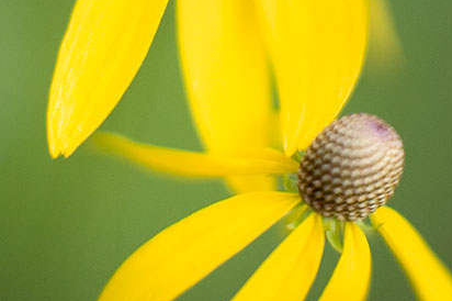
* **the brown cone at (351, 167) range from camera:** 5 in
